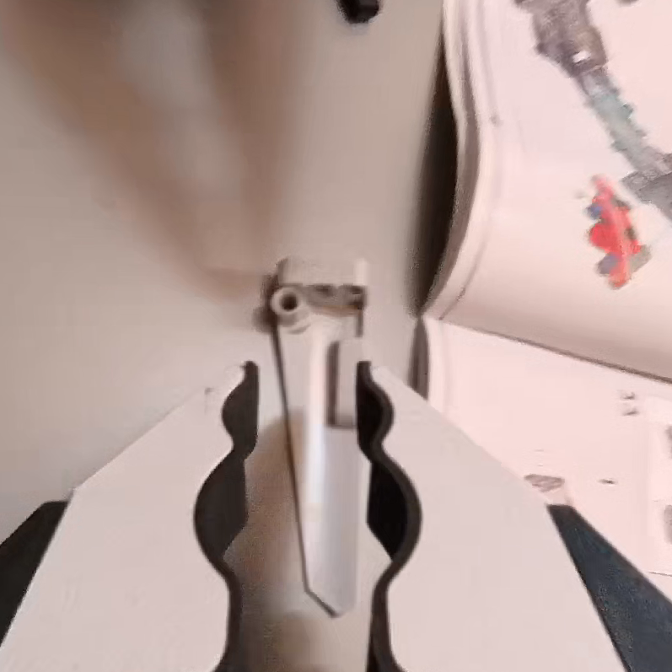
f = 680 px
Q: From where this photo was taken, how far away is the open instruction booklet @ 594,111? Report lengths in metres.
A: That's 0.242 m.
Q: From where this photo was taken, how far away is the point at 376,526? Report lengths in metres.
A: That's 0.108 m.
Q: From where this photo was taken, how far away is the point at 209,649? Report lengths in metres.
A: That's 0.068 m.
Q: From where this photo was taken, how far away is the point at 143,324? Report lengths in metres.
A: That's 0.164 m.
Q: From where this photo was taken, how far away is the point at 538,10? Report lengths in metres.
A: That's 0.257 m.
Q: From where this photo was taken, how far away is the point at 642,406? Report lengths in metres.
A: That's 0.211 m.
